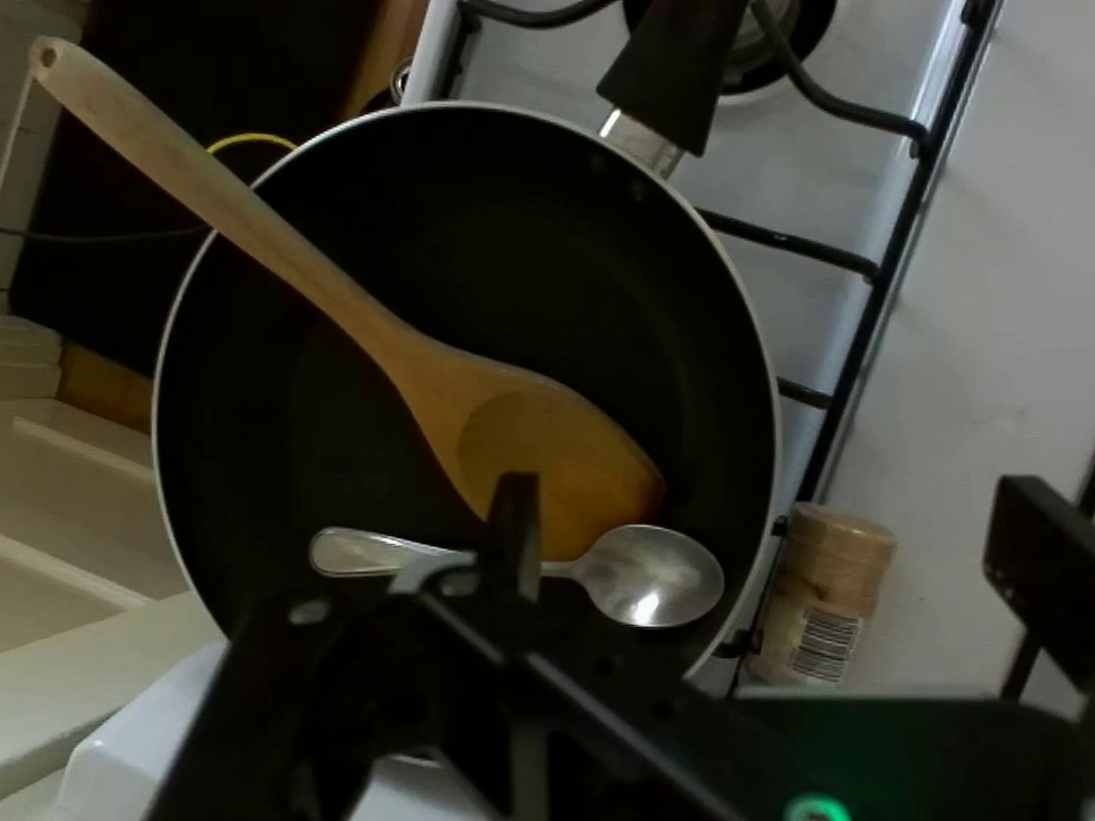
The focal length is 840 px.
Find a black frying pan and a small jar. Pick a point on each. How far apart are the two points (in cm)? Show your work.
Black frying pan: at (507, 205), depth ≈ 36.2 cm
Small jar: at (821, 594), depth ≈ 34.2 cm
Difference in the image plane ≈ 21.0 cm
Depth difference = 36.2 - 34.2 = 2.0 cm
Straight-line distance = √(difference in the image plane² + depth difference²) = √(21.0² + 2.0²) = 21.1 cm
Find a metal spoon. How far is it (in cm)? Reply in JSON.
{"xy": [654, 575], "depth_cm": 34.0}
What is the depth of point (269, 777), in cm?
8.2
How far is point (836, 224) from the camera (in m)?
0.383
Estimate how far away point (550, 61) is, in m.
0.396
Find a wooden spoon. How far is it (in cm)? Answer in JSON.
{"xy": [507, 423], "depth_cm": 34.4}
